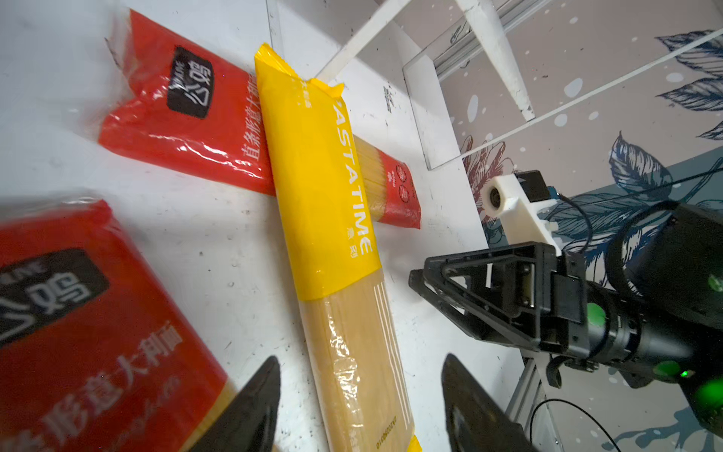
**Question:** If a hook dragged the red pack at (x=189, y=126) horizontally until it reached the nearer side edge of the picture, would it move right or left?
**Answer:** Left

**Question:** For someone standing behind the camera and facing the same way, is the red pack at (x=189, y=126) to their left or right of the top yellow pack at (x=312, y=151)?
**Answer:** Left

